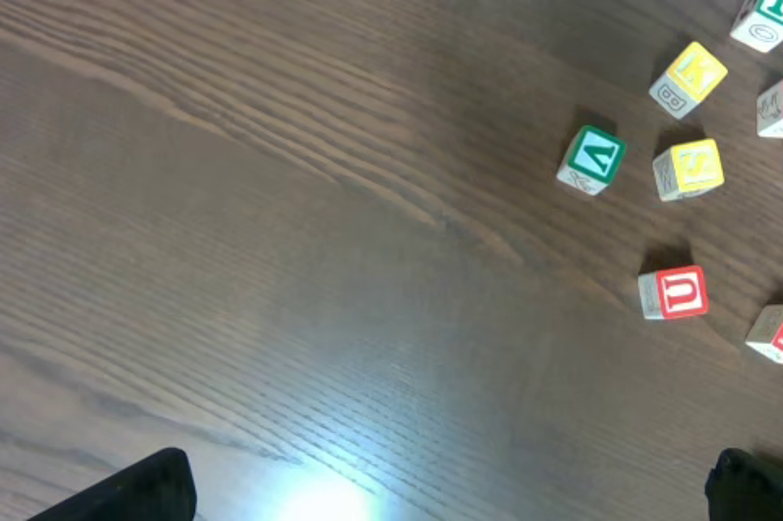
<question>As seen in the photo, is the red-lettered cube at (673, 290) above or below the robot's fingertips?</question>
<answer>above</answer>
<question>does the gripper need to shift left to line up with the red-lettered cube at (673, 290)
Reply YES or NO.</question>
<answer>NO</answer>
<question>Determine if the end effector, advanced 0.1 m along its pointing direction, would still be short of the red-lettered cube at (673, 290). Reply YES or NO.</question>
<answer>YES</answer>
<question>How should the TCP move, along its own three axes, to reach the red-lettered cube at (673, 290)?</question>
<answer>right 0.141 m, down 0.071 m and forward 0.227 m</answer>
